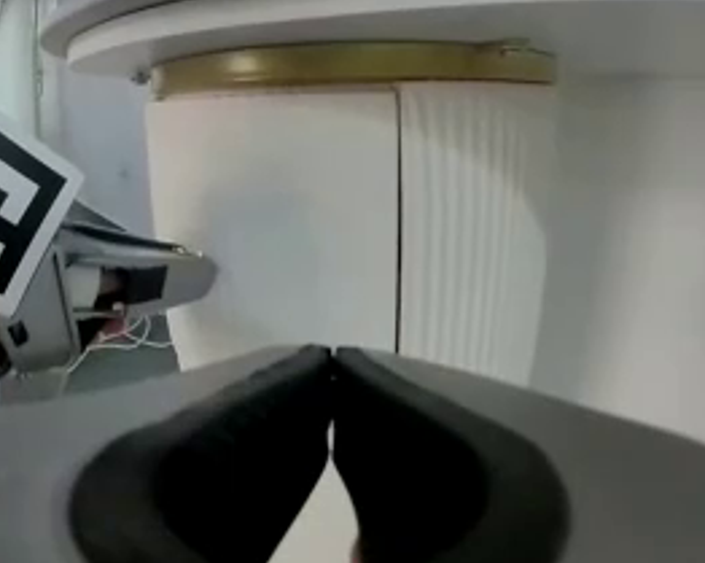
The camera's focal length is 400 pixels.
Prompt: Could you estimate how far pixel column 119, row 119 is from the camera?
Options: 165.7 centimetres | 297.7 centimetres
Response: 165.7 centimetres

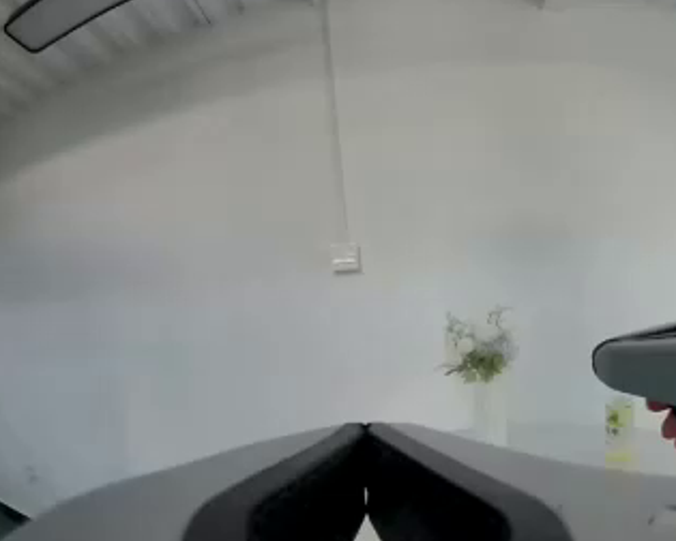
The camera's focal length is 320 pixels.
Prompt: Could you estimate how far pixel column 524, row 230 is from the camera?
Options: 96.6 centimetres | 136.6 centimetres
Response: 96.6 centimetres

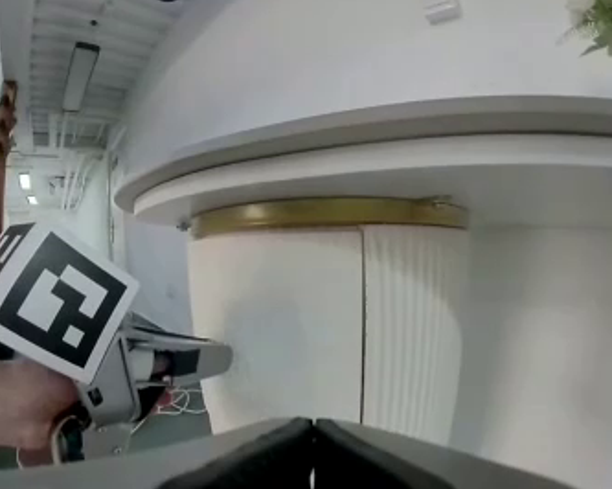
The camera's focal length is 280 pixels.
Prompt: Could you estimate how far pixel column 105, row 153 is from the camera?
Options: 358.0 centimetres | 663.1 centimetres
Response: 358.0 centimetres

